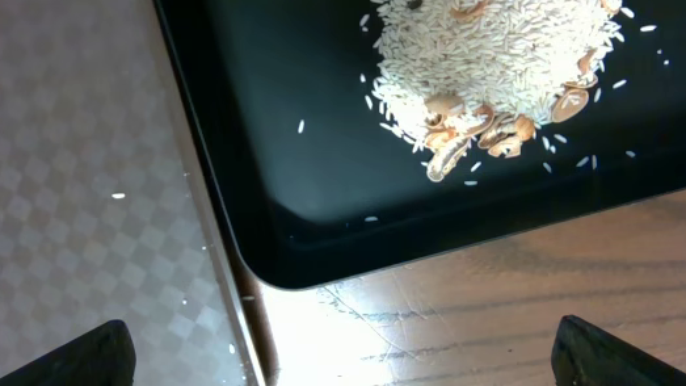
Question: How much more forward travel do the fingers need to be level with the black tray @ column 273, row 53?
Answer: 15.8 cm

Question: L/R offset to the black tray from the tips?
Answer: Left by 3.2 cm

